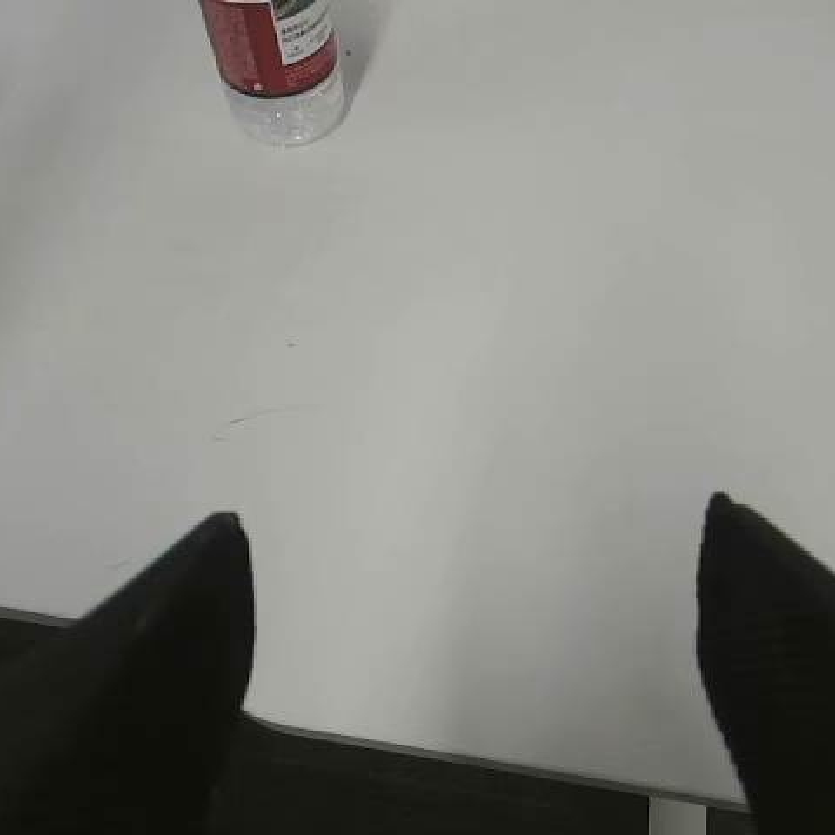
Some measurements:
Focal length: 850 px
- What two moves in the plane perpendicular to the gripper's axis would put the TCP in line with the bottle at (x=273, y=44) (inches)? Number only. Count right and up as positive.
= -3.6, 2.0
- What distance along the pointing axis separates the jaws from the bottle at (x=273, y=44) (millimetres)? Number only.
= 354
